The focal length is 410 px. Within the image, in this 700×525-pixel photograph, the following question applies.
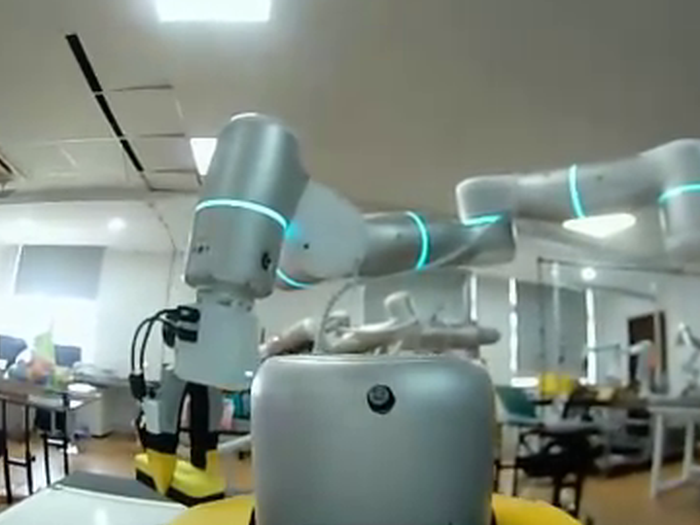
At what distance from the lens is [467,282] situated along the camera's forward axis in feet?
15.646

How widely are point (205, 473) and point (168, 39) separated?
7.571 ft

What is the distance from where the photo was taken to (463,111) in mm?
2566

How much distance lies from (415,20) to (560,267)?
3.782 meters

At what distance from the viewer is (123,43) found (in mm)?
1859

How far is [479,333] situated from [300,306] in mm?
3038

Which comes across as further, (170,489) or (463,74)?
(463,74)

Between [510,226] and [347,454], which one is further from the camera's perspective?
[510,226]

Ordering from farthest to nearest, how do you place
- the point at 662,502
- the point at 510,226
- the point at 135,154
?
1. the point at 135,154
2. the point at 662,502
3. the point at 510,226

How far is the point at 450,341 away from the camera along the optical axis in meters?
1.894

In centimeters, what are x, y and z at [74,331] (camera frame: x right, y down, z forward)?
(-332.1, 68.7, 410.4)

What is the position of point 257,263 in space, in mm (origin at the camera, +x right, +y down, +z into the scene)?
(-88, 0, 388)

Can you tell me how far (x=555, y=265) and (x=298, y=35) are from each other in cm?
401.0

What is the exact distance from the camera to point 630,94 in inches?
78.85

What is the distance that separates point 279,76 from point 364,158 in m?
1.147

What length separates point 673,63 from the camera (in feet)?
5.305

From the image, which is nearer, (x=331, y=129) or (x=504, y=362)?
(x=331, y=129)

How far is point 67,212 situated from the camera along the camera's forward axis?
3.752 m

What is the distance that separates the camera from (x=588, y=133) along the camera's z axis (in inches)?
98.98

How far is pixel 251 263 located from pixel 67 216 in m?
4.667

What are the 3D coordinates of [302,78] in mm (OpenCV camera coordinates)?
(-303, -1136, 2348)

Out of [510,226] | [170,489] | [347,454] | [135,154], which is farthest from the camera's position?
[135,154]

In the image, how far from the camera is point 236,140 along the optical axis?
41.0 cm
